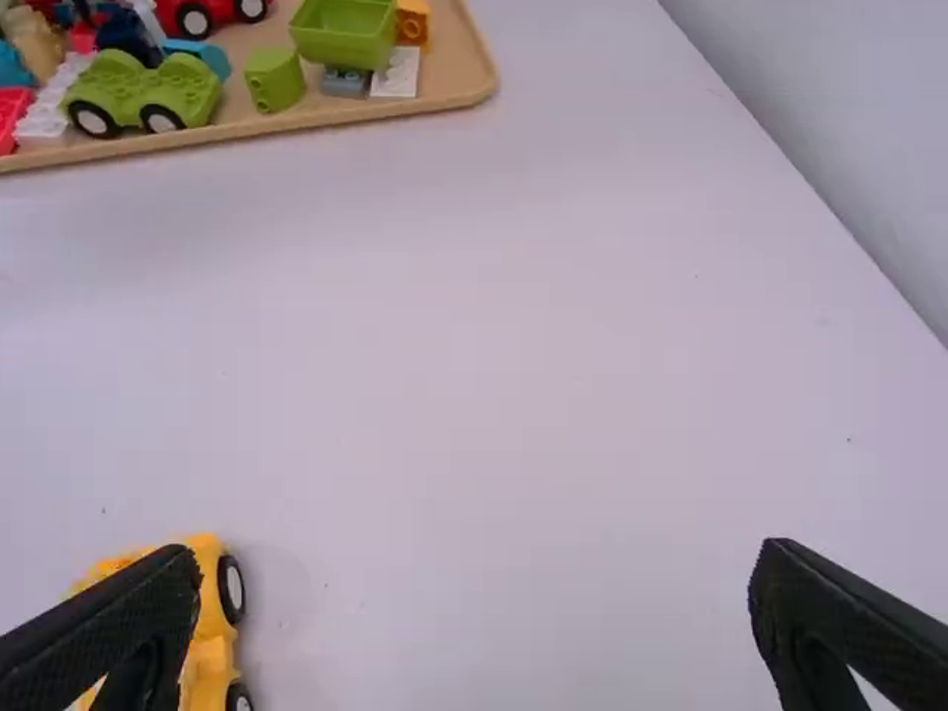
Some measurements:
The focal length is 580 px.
Setting something down next to the block at 396,82 but not between the green car at 116,95 and the block at 396,82, which side of the block at 396,82 should it go, right or left? right
Shifting my gaze from the green car at 116,95 to the block at 396,82 in this shot, do my eyes move left or right? right
